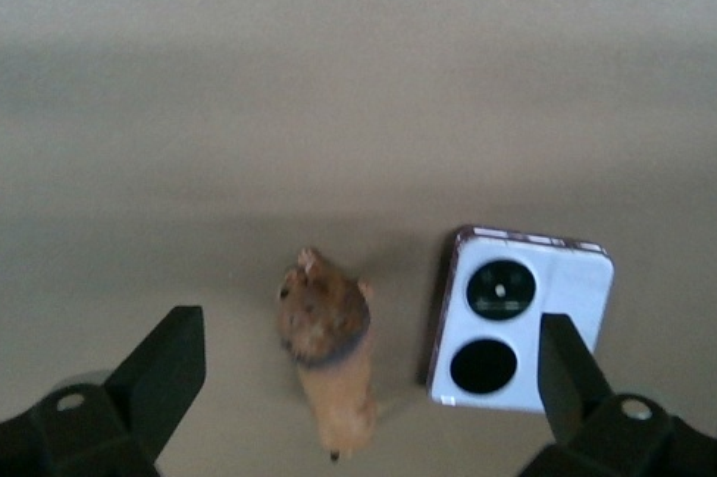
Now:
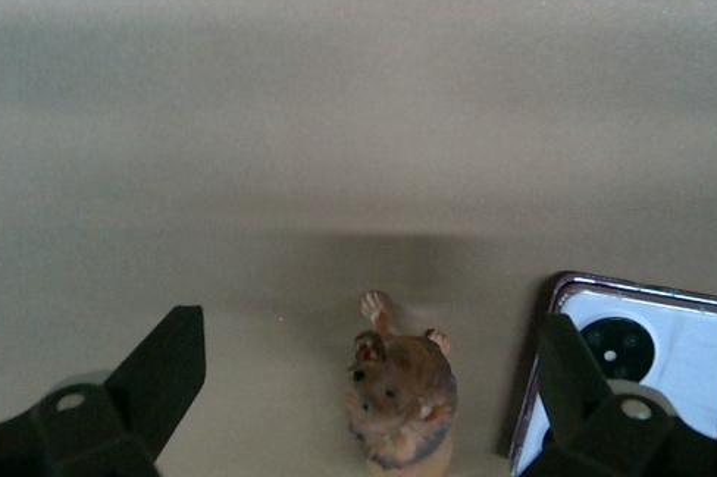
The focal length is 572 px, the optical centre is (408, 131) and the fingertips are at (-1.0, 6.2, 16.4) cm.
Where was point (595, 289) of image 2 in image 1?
[488, 238]
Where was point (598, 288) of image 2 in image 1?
[490, 237]
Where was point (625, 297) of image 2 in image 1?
[511, 242]
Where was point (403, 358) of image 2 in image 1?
[321, 285]
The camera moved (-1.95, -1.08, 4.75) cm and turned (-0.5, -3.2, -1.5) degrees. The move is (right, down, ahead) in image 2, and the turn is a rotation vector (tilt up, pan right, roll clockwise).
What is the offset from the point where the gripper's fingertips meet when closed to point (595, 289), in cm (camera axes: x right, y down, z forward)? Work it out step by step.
Match in image 1: (488, 238)
Lens distortion: small
With the camera's turn undone = (488, 238) rotated by (0.5, 3.2, 1.5) degrees = (518, 236)
Disparity in x = 518 - 595 = -77 px
Pixels from centre = 518 - 408 = 110 px
Depth = (focal length * move right - pixels from centre * move ahead) / disparity = (572 * (-1.95) - 110 * 4.75) / (-77) = (-1115.4 - 522.5) / (-77) = -1637.9 / (-77) = 21.3 cm
Right of the camera = (x - centre x) * depth / focal length = (595 - 408) * 21.3 / 572 = 7.0 cm
Down from the camera = (y - centre y) * depth / focal length = (289 - 131) * 21.3 / 572 = 5.9 cm
Offset = (right, down, depth) - fingertips = (7.0, 5.9, 21.3) - (-1.0, 6.2, 16.4) = (8.0, -0.3, 4.9) cm
Would the fingertips close on that exact spot? no
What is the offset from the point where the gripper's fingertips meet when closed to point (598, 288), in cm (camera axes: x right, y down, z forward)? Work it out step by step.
Match in image 1: (490, 237)
Lens distortion: small
With the camera's turn undone = (490, 237) rotated by (0.5, 3.2, 1.5) degrees = (520, 235)
Disparity in x = 520 - 598 = -78 px
Pixels from centre = 520 - 408 = 112 px
Depth = (focal length * move right - pixels from centre * move ahead) / disparity = (572 * (-1.95) - 112 * 4.75) / (-78) = (-1115.4 - 532) / (-78) = -1647.4 / (-78) = 21.1 cm
Right of the camera = (x - centre x) * depth / focal length = (598 - 408) * 21.1 / 572 = 7.0 cm
Down from the camera = (y - centre y) * depth / focal length = (288 - 131) * 21.1 / 572 = 5.8 cm
Offset = (right, down, depth) - fingertips = (7.0, 5.8, 21.1) - (-1.0, 6.2, 16.4) = (8.0, -0.4, 4.7) cm
Would the fingertips close on that exact spot? no
